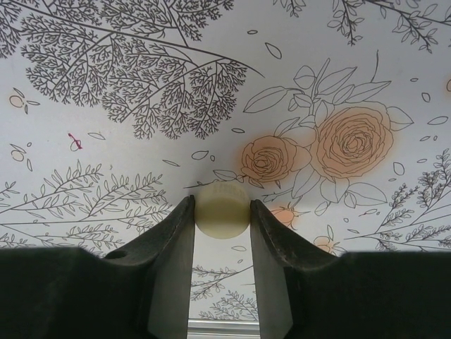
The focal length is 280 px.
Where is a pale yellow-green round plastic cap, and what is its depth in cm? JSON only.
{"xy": [223, 203], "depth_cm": 13.8}
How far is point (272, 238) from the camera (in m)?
0.09
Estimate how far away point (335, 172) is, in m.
0.14
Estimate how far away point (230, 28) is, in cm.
10.8
